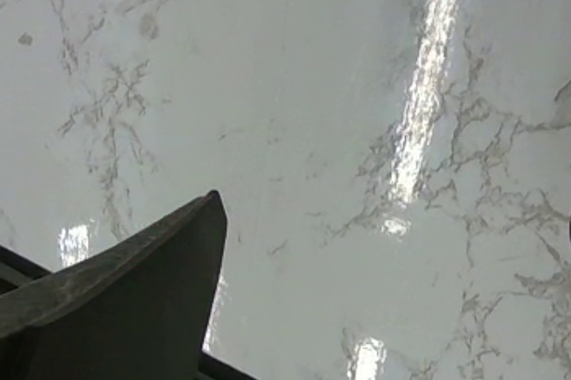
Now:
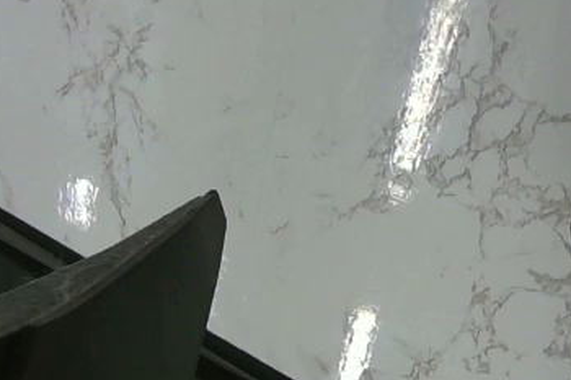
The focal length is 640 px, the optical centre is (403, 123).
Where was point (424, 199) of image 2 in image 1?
[413, 212]
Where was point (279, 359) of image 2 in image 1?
[280, 379]
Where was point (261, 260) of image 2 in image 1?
[260, 281]
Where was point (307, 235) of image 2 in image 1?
[303, 254]
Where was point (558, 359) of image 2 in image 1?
[548, 360]
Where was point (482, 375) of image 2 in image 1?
out of view
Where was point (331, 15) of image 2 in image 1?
[318, 43]
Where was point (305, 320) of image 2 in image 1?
[304, 338]
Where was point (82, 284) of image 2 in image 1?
on the gripper
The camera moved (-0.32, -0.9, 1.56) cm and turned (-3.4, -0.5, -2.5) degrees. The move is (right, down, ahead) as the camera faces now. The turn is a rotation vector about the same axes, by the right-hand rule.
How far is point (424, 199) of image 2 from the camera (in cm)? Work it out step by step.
In image 1: (413, 212)
Lens distortion: small
Corrected for the turn = (413, 212) rotated by (3.4, 0.5, 2.5) degrees = (415, 174)
Disparity in y = 174 - 199 = -25 px
Pixels from centre = 174 - 123 = 51 px
Depth = (focal length * move down - pixels from centre * move ahead) / disparity = (640 * (-0.9) - 51 * 1.56) / (-25) = (-576 - 79.56) / (-25) = -655.56 / (-25) = 26.2 cm
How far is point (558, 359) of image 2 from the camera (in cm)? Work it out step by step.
In image 1: (548, 360)
Lens distortion: small
Corrected for the turn = (548, 360) rotated by (3.4, 0.5, 2.5) degrees = (541, 324)
Disparity in y = 324 - 359 = -35 px
Pixels from centre = 324 - 123 = 201 px
Depth = (focal length * move down - pixels from centre * move ahead) / disparity = (640 * (-0.9) - 201 * 1.56) / (-35) = (-576 - 313.56) / (-35) = -889.56 / (-35) = 25.4 cm
